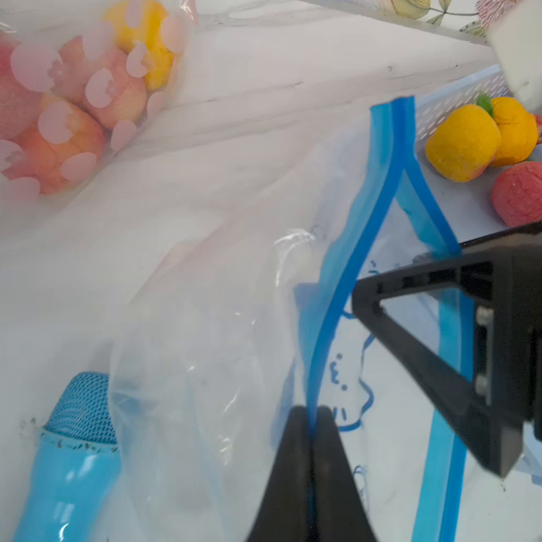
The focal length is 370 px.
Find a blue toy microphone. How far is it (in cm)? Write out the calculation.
Location: (69, 447)
Endpoints: (34, 459), (114, 481)
Apparent span = sqrt((114 - 34)^2 + (481 - 459)^2) = 83 px
Real span ≈ 3.9 cm
Distance = focal length * real span / apparent span = 370 * 3.9 / 83 = 17.4 cm
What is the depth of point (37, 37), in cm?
19.8
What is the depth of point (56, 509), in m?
0.18
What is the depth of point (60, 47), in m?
0.21
